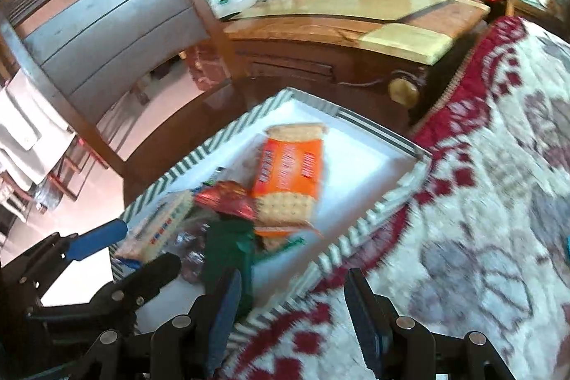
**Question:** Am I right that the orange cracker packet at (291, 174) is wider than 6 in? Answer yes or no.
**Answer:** No.

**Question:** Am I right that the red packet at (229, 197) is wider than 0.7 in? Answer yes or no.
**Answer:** Yes.

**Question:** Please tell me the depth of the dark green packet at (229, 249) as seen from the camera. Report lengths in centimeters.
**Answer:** 21.0 cm.

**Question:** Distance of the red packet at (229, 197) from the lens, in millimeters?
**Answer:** 201 mm.

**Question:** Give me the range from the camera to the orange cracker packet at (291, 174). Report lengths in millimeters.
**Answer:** 221 mm.

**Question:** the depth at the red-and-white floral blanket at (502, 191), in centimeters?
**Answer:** 21.4 cm.

